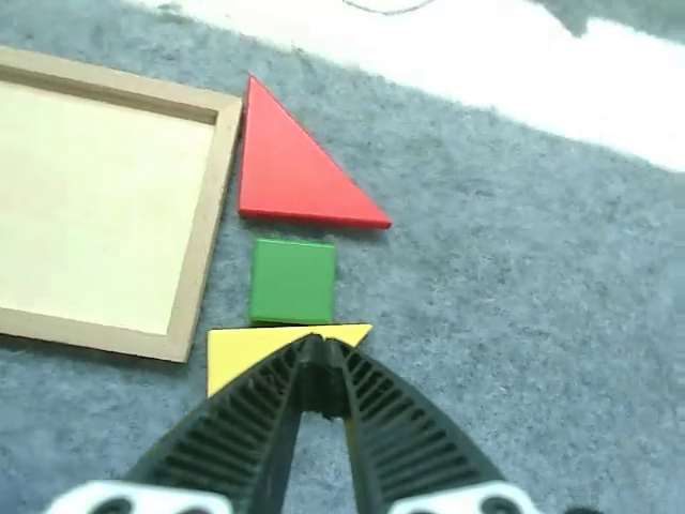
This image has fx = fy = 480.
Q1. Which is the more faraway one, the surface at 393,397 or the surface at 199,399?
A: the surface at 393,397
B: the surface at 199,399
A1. B

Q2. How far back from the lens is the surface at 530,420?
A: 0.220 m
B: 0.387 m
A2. A

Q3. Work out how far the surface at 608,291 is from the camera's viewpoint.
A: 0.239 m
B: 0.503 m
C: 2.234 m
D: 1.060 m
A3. A

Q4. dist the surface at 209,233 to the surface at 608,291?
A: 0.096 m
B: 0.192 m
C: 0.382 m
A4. B

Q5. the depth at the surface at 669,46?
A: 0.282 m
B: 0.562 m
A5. A

